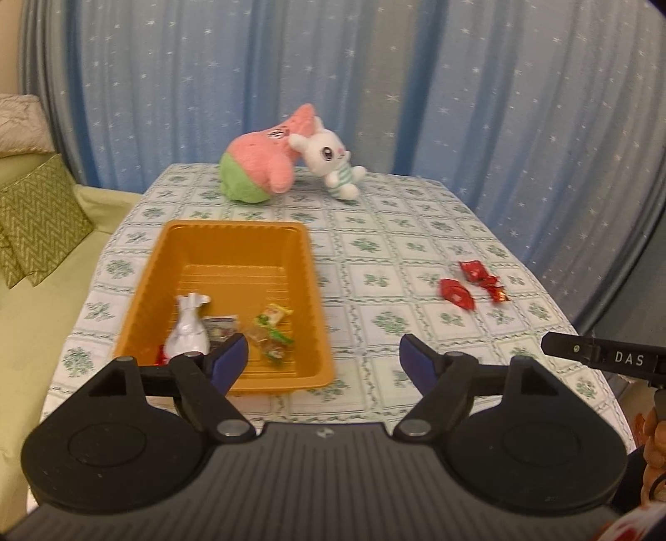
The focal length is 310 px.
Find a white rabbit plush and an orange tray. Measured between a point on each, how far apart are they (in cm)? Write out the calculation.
White rabbit plush: pixel (324, 155), depth ≈ 60.3 cm
Orange tray: pixel (248, 265), depth ≈ 46.5 cm
Difference across the image ≈ 25.1 cm
Depth difference = 60.3 − 46.5 = 13.8 cm
Straight-line distance = √(difference across the image² + depth difference²) = √(25.1² + 13.8²) = 28.6 cm
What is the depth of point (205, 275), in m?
0.438
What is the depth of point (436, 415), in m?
0.064
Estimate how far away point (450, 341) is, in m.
0.395
